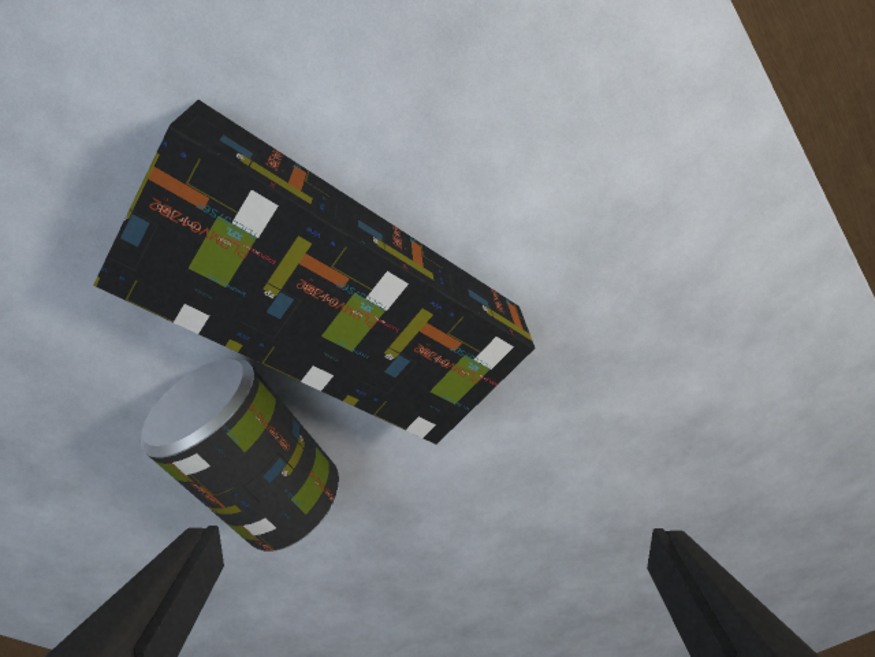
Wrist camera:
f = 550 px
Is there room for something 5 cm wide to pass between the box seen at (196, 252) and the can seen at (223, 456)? no
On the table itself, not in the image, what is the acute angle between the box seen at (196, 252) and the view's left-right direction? 37 deg
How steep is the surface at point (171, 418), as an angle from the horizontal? 90 deg
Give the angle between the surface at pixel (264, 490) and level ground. 28 deg
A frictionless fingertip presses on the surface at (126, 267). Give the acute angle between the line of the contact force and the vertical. 0 deg
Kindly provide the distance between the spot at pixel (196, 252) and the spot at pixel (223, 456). 11 cm
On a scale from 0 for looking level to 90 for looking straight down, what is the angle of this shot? 54 deg
